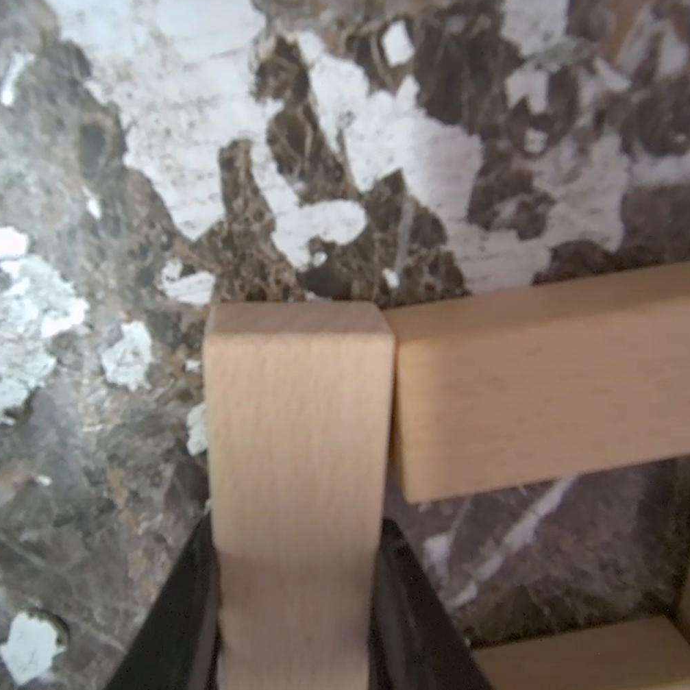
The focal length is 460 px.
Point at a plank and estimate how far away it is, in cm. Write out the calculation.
Position in the image: (647, 364)
Opposite edges: (649, 268), (679, 454)
Span in pixels = sqrt((679 - 649)^2 + (454 - 268)^2) = 188 px
Real span: about 3.1 cm
Distance = focal length * real span / span in pixels = 460 * 3.1 / 188 = 7.6 cm
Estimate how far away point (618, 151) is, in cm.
7.8
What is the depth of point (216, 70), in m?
0.07
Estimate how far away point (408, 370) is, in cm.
7.1
